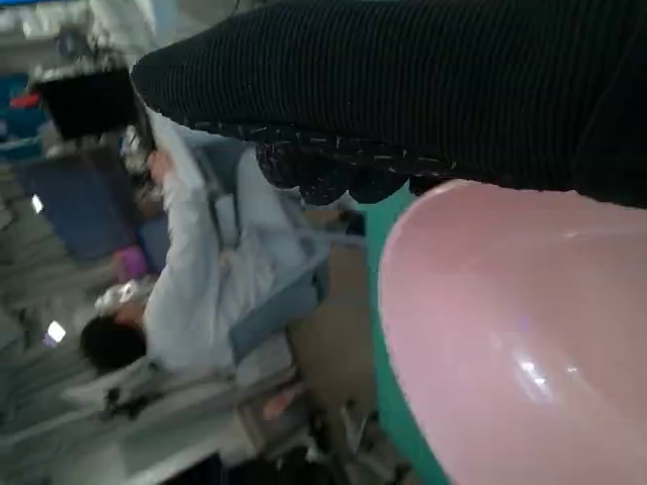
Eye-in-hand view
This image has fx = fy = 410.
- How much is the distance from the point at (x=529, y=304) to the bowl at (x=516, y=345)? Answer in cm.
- ~2.6 cm
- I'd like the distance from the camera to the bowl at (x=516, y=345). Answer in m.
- That's 0.211 m.
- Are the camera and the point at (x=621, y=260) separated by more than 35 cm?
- no
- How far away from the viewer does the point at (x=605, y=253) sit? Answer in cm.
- Approximately 16.2 cm.
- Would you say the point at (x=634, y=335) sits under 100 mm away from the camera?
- no
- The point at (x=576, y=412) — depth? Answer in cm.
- About 19.3 cm.
